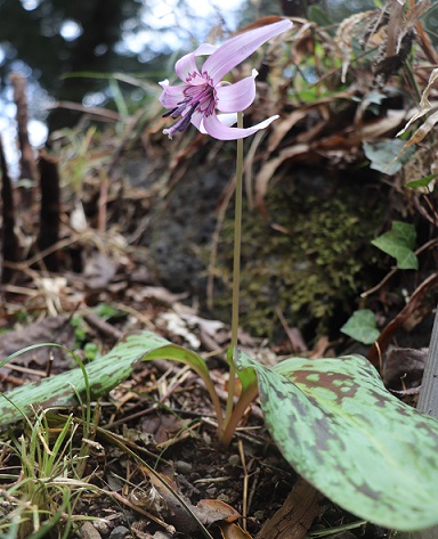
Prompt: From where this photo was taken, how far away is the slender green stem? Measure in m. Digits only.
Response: 0.330

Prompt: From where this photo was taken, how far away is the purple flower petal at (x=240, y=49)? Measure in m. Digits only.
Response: 0.302

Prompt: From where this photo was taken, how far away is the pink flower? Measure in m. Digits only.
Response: 0.315

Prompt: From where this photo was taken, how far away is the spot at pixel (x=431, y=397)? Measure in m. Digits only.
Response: 0.314

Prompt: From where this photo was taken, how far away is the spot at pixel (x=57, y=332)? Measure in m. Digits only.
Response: 0.463

